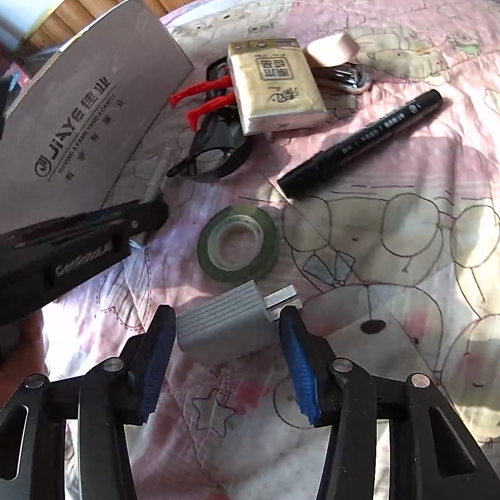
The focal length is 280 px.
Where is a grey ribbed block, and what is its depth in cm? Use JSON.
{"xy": [219, 324], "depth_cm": 11.7}
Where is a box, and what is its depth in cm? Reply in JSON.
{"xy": [85, 123], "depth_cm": 20.5}
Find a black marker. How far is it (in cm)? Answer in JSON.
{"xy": [362, 142], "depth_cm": 14.0}
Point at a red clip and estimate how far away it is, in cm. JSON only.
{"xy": [215, 106], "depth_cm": 18.2}
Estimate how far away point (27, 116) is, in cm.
15.9
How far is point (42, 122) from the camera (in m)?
0.172
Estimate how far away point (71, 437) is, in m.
0.157
